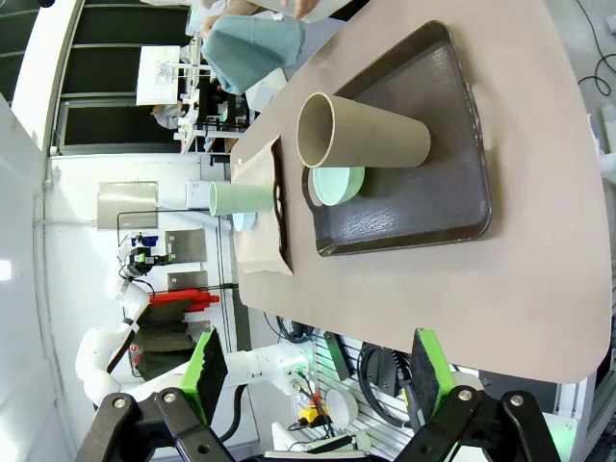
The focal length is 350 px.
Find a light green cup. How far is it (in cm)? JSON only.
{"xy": [229, 197], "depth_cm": 85.2}
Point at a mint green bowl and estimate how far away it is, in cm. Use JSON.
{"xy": [337, 183], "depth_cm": 54.8}
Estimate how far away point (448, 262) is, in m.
0.426
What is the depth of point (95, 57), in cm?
350.8
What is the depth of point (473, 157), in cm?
37.8
